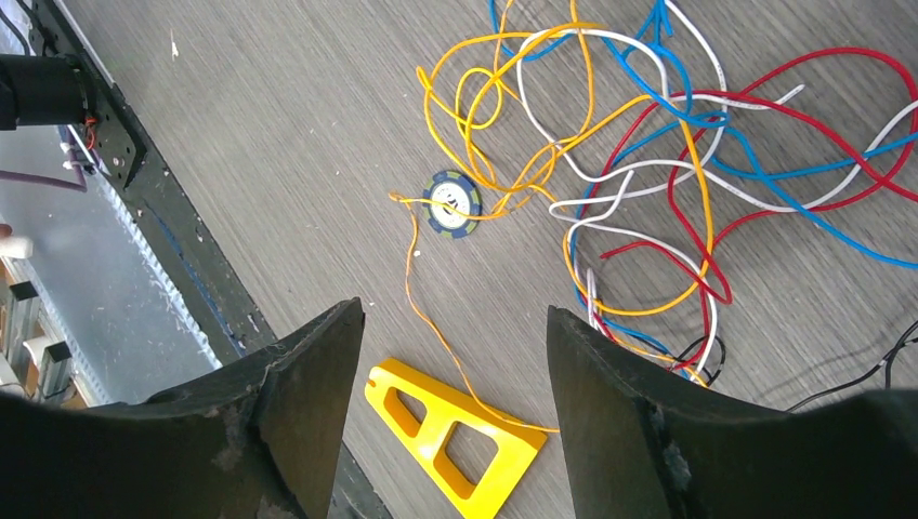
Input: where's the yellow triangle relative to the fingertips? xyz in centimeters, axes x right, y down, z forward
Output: 1.3, 14.4, 16.3
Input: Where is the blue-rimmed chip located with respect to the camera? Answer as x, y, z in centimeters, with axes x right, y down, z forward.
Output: -0.6, -4.2, 27.1
